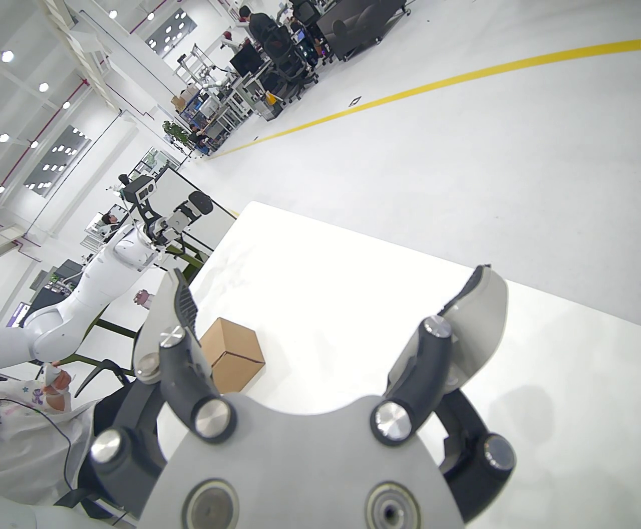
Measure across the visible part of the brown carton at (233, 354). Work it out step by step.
Physical size ≈ 12.3 cm
Edge pixels: (220, 318), (245, 385)
Apparent size = √((245 − 220)² + (385 − 318)²) = 72 px
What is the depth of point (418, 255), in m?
0.32
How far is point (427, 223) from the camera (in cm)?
108.9
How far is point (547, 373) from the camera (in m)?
0.18
